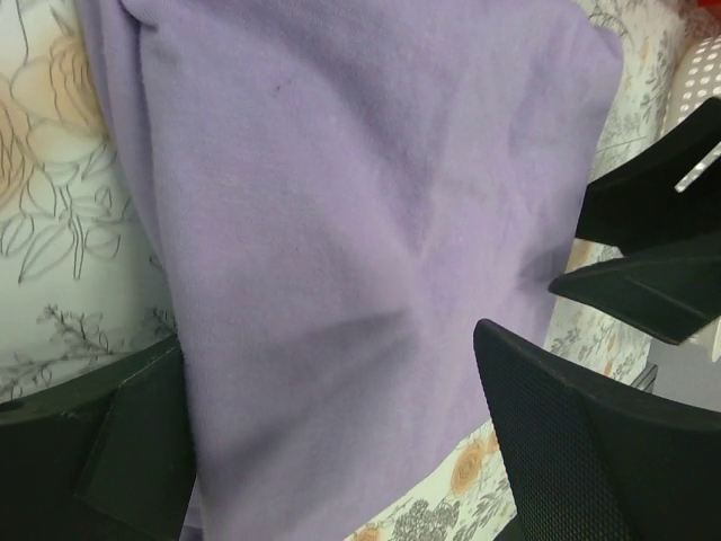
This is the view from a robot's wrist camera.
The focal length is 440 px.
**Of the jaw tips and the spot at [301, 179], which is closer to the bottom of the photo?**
The jaw tips.

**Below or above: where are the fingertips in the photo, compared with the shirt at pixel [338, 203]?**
Below.

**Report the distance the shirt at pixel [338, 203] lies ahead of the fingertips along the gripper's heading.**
0.027 metres.

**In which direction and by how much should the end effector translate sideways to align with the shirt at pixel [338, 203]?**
Left 0.003 metres.

